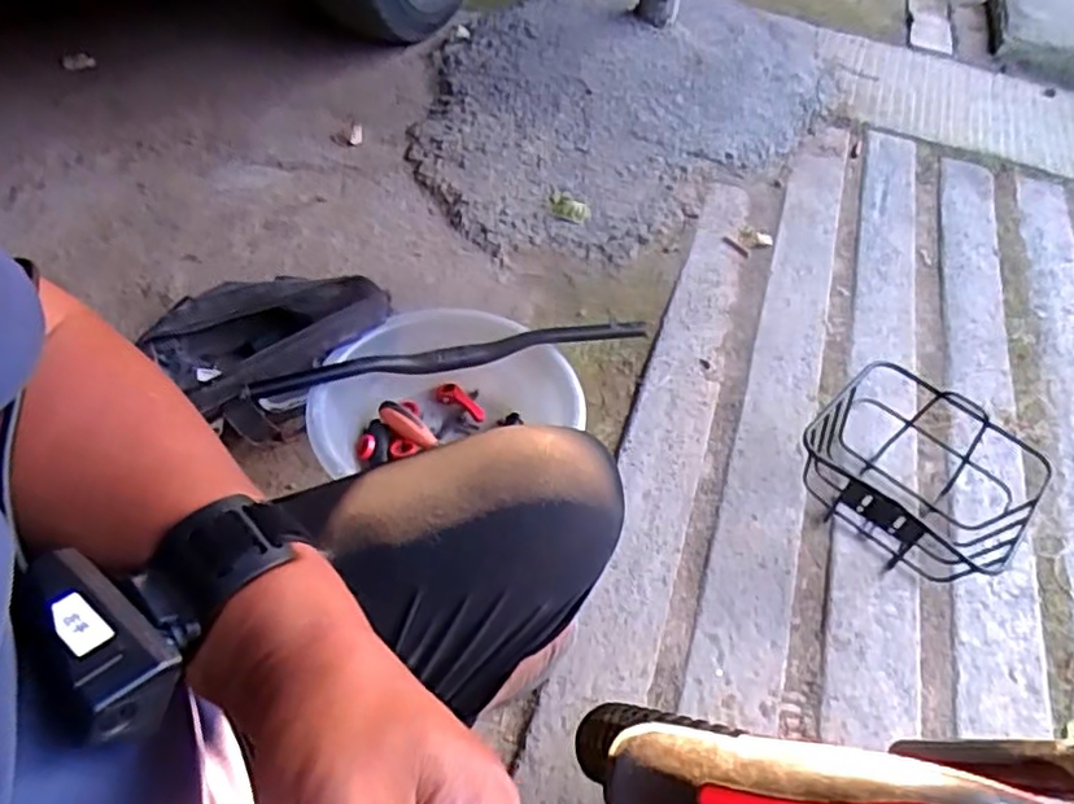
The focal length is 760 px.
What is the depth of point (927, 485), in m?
0.95
